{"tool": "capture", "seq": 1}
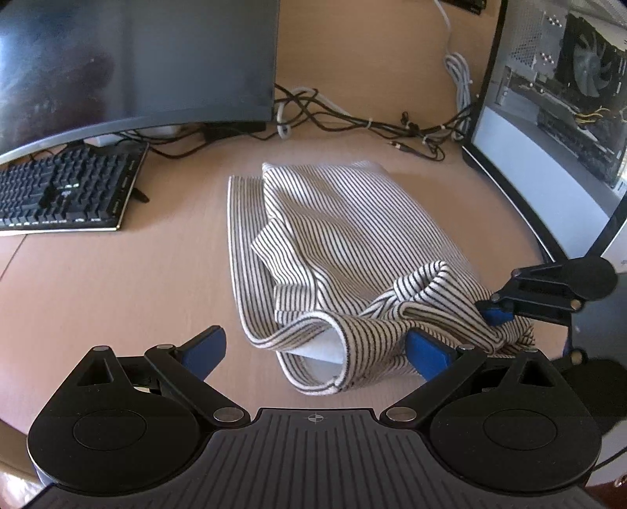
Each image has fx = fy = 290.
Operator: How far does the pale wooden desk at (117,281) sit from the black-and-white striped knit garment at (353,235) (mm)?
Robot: roughly 233 mm
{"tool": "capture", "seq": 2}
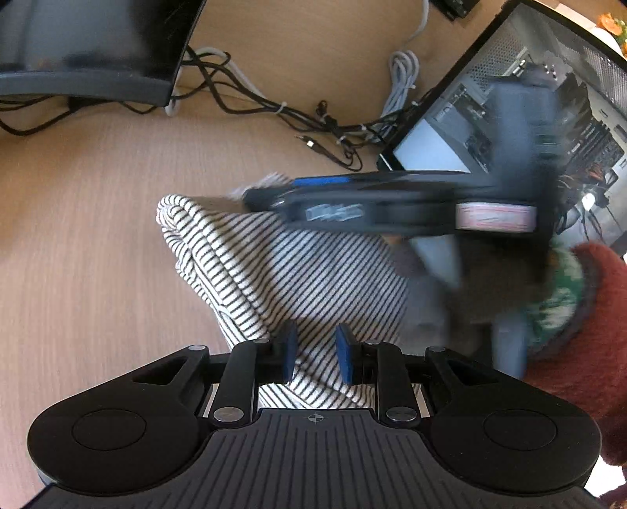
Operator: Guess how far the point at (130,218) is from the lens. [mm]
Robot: The depth is 197 mm.
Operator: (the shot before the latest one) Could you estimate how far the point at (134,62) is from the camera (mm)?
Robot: Depth: 224 mm.
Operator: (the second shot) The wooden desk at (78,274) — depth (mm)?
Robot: Its depth is about 153 mm.
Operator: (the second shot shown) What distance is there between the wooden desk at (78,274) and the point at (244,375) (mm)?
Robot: They're about 159 mm apart.
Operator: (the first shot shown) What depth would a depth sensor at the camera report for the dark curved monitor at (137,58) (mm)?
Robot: About 221 mm.
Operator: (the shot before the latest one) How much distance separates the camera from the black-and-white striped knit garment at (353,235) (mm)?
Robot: Somewhere near 268 mm.
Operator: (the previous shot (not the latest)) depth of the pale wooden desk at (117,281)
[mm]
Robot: 243 mm, roughly.
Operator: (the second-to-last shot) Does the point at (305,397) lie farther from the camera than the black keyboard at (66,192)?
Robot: Nope.
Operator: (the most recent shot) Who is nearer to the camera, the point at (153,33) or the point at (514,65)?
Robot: That's the point at (153,33).
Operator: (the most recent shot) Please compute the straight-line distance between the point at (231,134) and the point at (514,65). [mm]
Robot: Around 396 mm.
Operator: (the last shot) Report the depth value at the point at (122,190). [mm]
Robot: I'd estimate 205 mm.
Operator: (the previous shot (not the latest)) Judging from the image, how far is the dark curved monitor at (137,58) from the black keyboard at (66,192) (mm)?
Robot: That's roughly 193 mm.
